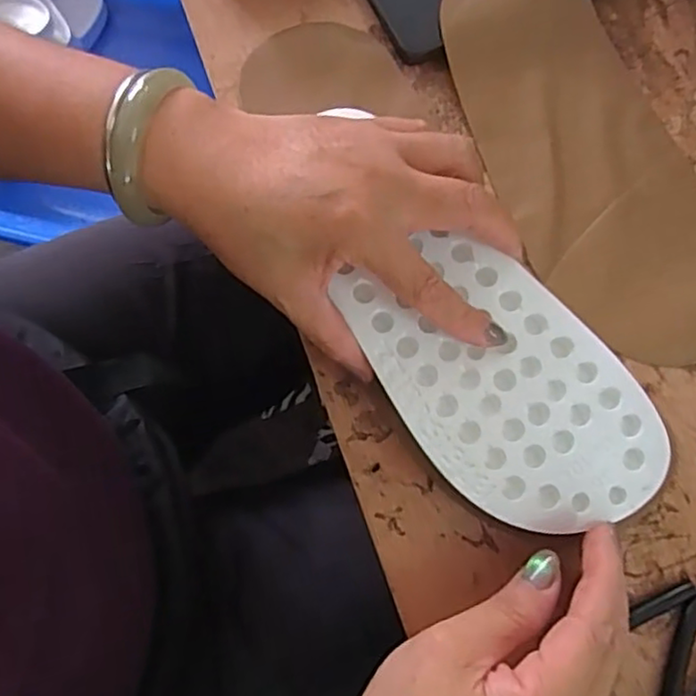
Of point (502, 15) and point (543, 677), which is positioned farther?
point (502, 15)

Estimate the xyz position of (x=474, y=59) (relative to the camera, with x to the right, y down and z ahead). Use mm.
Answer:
(69, -159, 354)

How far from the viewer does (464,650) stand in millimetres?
256

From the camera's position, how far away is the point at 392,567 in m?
0.316

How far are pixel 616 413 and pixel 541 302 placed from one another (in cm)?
6.0

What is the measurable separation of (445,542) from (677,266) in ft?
0.618

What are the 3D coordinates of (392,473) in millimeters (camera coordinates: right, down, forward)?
(22, 61, 324)

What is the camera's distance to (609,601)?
256 mm

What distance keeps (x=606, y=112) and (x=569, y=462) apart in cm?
19.8

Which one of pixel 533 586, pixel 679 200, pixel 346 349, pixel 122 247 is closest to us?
pixel 533 586

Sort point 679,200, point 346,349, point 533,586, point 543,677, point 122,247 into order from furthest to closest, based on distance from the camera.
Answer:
point 122,247 > point 679,200 > point 346,349 > point 533,586 > point 543,677

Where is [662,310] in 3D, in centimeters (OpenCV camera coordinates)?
(16.4, -2.0, 34.0)

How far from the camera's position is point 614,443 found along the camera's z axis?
0.298 metres

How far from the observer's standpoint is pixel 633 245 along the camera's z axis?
34.6 cm

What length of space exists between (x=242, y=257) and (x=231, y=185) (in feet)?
0.101

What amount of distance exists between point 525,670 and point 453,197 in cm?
18.8

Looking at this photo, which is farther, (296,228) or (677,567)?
(677,567)

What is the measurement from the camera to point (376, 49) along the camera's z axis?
14.54 inches

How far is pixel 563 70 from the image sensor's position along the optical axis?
359mm

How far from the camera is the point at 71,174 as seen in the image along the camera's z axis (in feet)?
0.979

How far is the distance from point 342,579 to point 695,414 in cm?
25.2

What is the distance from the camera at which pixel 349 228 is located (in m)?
0.266

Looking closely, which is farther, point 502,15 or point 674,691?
point 502,15
